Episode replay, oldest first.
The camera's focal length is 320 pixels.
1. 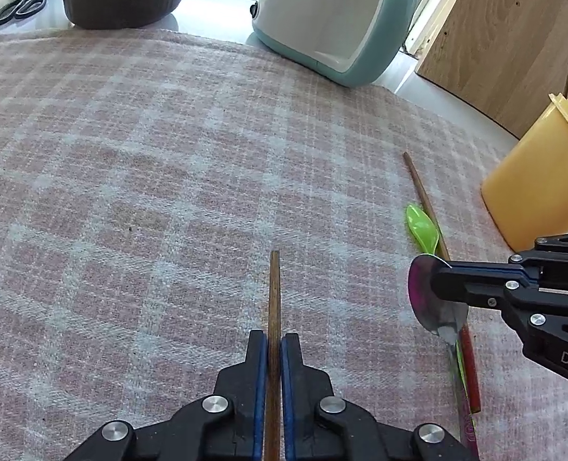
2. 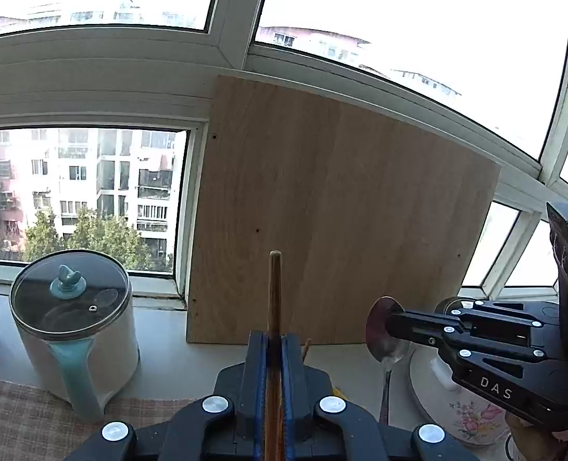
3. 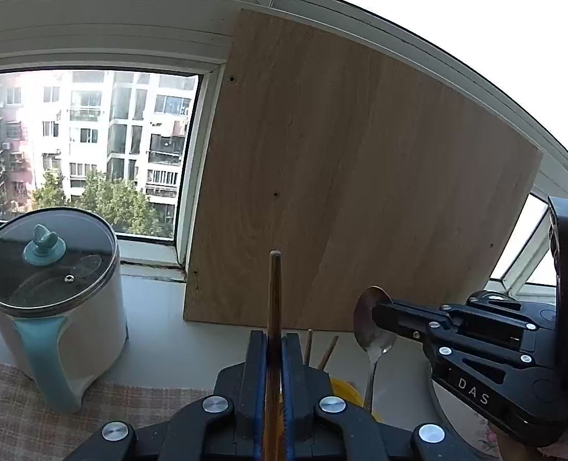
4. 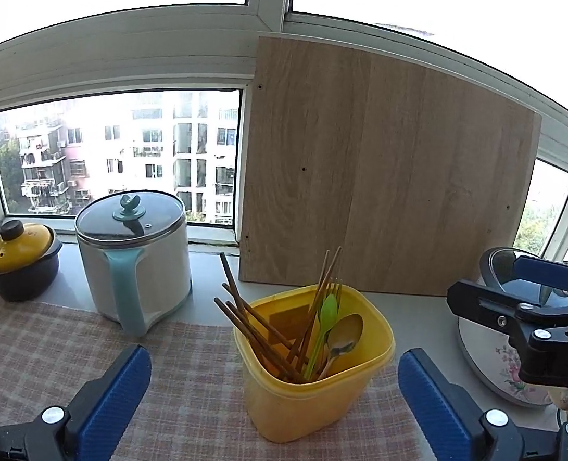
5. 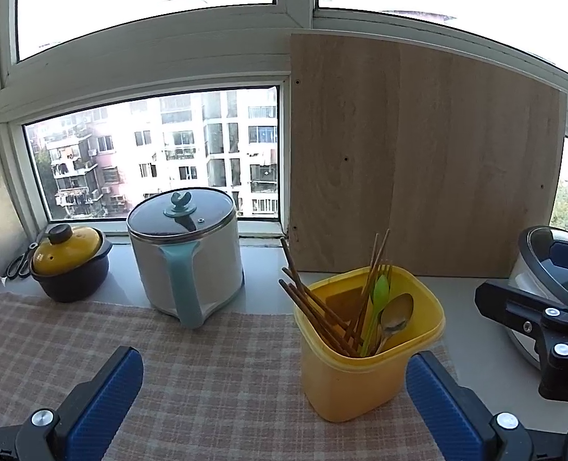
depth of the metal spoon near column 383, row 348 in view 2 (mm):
216
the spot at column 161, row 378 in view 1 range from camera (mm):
131
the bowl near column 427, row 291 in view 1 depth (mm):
165
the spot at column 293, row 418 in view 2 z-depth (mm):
71
